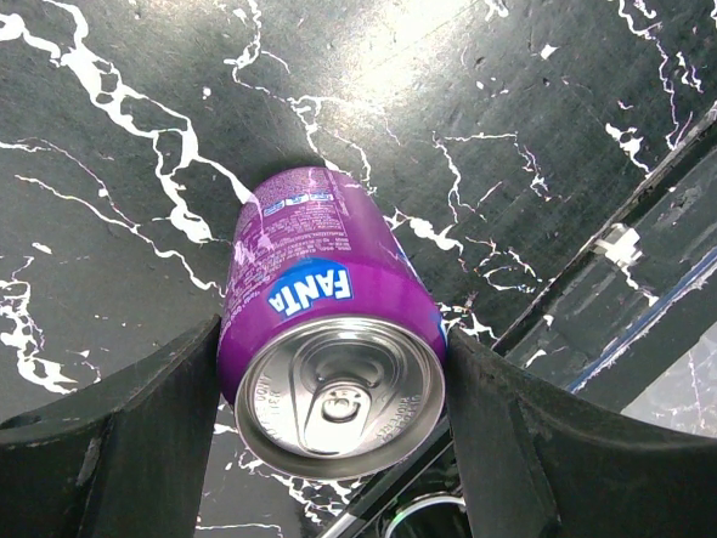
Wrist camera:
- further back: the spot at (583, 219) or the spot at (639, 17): The spot at (583, 219).
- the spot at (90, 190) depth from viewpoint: 194 millimetres.
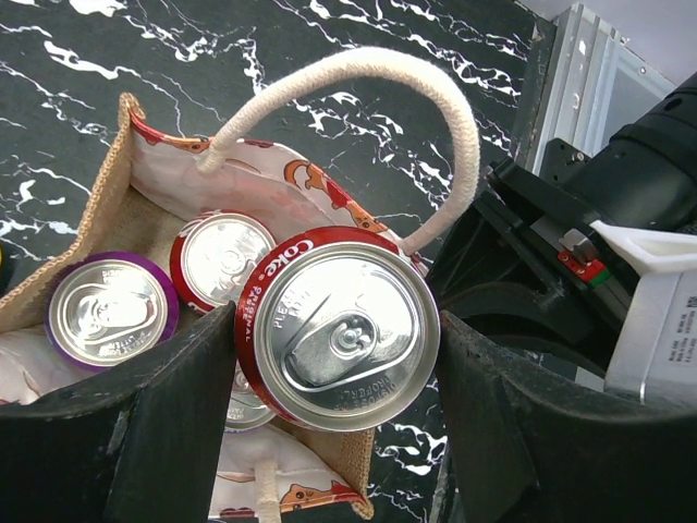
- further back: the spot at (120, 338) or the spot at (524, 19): The spot at (524, 19).
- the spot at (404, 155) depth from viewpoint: 422 millimetres.
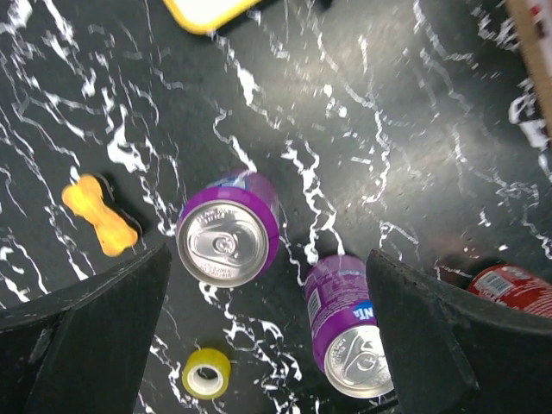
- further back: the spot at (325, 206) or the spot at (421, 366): The spot at (325, 206).
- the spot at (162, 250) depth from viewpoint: 141 millimetres.
